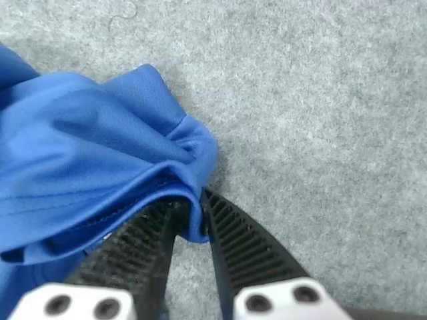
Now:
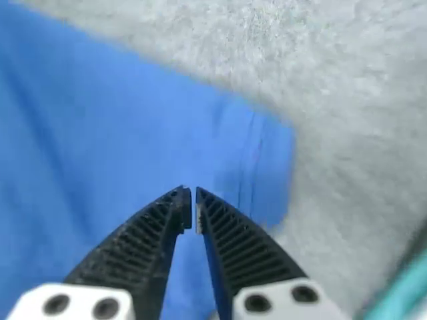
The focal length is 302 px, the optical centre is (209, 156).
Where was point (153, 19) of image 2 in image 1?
out of view
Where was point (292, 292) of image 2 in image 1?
on the gripper
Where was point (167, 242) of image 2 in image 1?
on the gripper
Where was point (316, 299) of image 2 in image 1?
on the gripper
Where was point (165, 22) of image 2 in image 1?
out of view
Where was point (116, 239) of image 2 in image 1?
on the gripper
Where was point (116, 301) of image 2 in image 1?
on the gripper
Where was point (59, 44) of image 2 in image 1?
out of view
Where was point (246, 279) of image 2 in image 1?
on the gripper
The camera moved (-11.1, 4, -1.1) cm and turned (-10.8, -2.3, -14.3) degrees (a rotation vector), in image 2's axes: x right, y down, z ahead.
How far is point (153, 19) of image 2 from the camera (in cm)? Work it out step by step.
Match in image 1: out of view, so can't triangulate
Estimated depth ≈ 17.1 cm
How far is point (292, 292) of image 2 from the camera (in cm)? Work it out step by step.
Match in image 1: it moves with the camera, so can't triangulate
Estimated depth ≈ 7.7 cm
